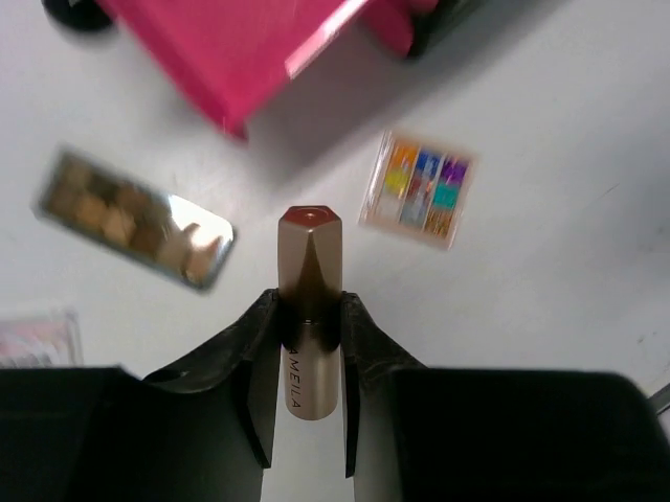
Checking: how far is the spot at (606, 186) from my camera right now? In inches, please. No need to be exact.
About 12 in
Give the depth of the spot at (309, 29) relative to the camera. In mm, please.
About 157 mm
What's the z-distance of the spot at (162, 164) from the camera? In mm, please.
About 288 mm
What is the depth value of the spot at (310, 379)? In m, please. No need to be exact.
About 0.14 m
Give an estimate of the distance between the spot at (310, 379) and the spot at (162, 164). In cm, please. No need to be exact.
About 21 cm
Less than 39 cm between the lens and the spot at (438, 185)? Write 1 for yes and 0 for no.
1
